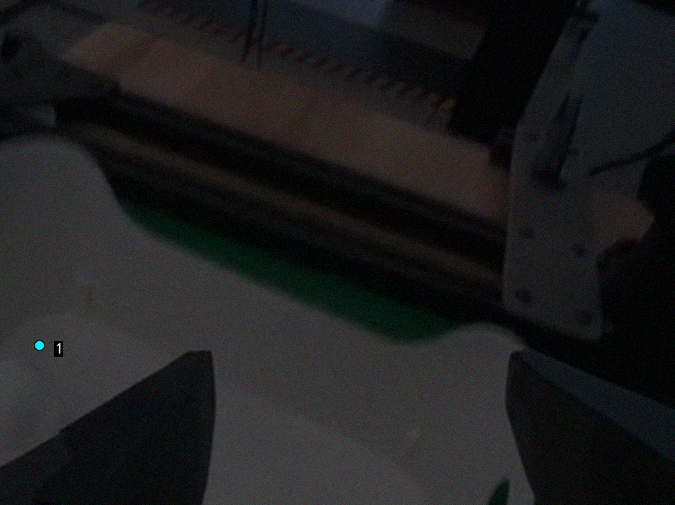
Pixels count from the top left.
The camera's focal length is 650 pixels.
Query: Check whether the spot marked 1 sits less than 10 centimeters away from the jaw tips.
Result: No.
